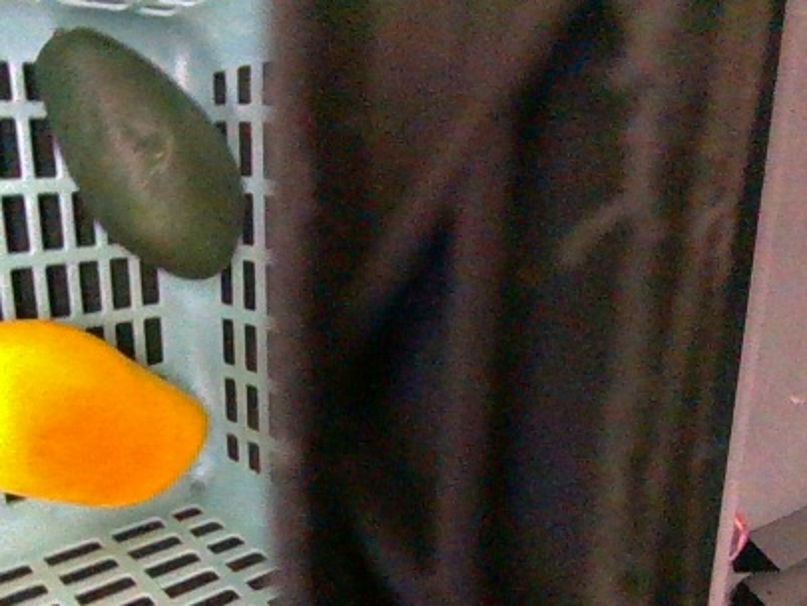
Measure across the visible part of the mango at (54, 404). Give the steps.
True size ≈ 6.3 cm
Edge pixels: (24, 497), (80, 329)
Size in the image = sqrt((80 - 24)^2 + (497 - 329)^2) = 177 px
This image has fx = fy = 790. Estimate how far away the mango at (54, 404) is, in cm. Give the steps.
Depth = focal length * true size / size in the image = 790 * 6.3 / 177 = 28.1 cm
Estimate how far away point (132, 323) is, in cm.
32.6
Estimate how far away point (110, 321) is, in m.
0.32
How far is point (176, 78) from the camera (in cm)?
30.6
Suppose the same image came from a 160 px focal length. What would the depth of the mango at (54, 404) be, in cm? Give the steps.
Depth = focal length * true size / size in the image = 160 * 6.3 / 177 = 5.7 cm
